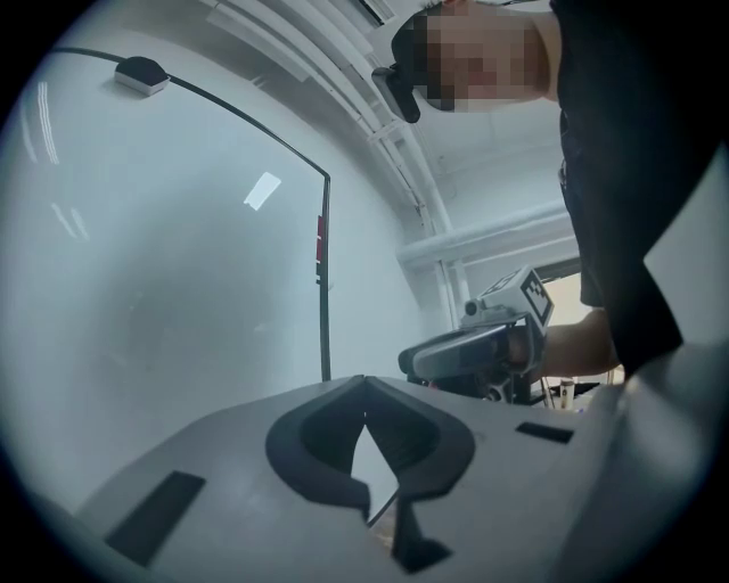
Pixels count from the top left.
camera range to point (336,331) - 0.81 metres
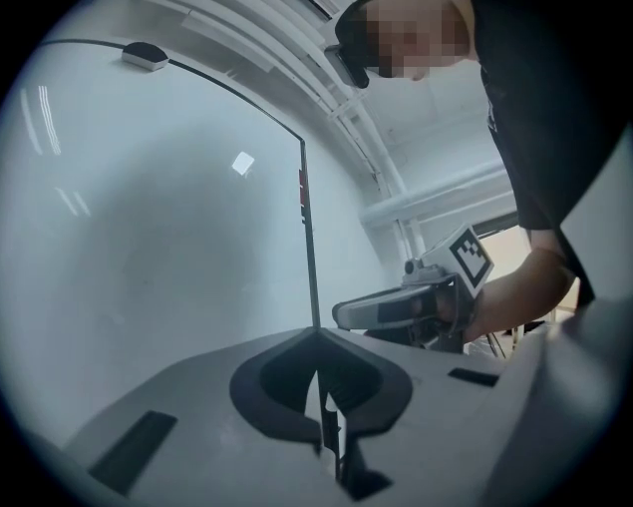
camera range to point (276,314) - 0.22 metres
